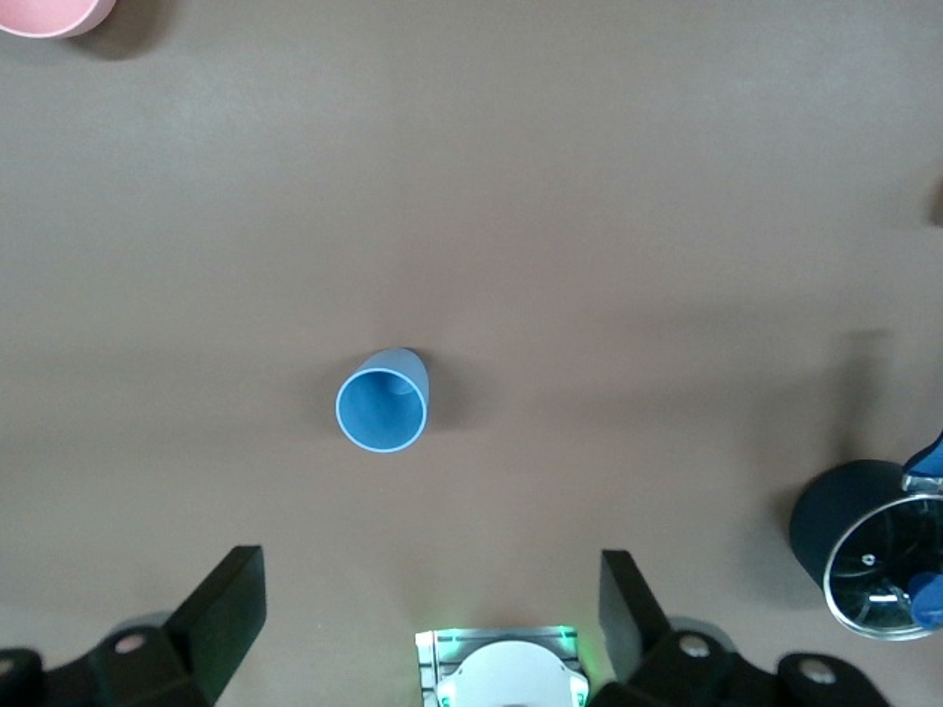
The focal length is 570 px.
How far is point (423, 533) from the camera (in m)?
0.652
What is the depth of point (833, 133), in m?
0.519
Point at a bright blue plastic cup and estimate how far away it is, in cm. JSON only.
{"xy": [385, 398], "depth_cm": 57.9}
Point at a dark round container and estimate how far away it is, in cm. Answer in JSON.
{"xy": [862, 536], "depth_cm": 58.4}
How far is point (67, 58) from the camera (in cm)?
50.5
